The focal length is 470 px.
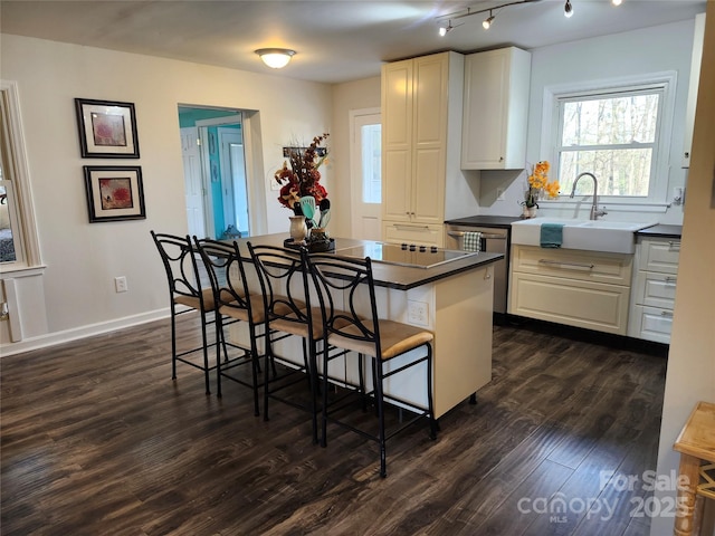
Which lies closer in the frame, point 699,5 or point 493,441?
point 493,441

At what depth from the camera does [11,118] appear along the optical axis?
11.9 feet

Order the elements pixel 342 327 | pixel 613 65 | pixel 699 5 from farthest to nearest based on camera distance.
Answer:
pixel 613 65
pixel 699 5
pixel 342 327

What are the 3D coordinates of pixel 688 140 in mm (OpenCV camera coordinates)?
(2324, -897, 3314)

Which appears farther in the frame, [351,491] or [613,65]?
[613,65]

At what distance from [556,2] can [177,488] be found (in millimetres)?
3579

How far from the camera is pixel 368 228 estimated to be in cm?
595

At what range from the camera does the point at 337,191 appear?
618 cm

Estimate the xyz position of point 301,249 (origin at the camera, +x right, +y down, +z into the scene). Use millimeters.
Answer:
(-266, -87, 2230)

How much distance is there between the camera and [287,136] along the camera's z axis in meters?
5.51

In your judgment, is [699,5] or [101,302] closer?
[699,5]

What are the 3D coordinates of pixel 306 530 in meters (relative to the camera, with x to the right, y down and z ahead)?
(-0.20, 1.04, 1.86)

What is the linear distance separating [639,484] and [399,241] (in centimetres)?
314

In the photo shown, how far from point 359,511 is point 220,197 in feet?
20.5

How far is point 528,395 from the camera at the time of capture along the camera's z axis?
294 centimetres

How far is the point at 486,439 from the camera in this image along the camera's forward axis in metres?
2.47

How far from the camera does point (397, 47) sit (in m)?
4.11

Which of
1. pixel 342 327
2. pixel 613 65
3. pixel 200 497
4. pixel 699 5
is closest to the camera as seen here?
pixel 200 497

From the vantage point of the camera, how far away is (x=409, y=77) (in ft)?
14.6

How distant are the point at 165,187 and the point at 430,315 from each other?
10.7 feet

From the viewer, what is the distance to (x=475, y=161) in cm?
446

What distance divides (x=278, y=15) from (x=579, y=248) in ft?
9.11

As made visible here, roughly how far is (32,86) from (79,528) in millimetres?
3362
